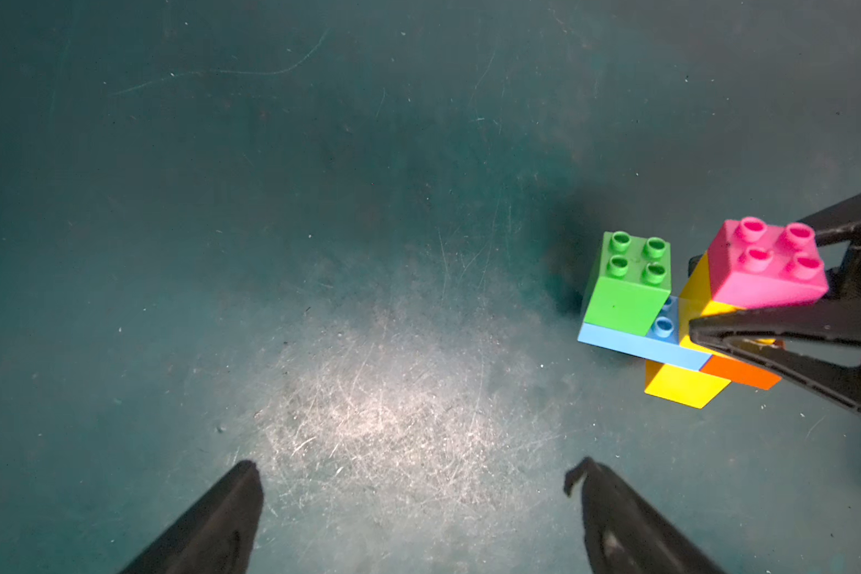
Operator: How far must the arm move sideways so the gripper is aligned with the blue bar at (635, 346)?
(A) left: 11.8 cm (B) right: 11.8 cm
Robot: (B)
Operator: How far should I advance the hand so its fingertips are level with the blue bar at (635, 346)?
(A) 10.3 cm (B) 22.2 cm (C) 47.8 cm (D) 102.9 cm
Robot: (A)
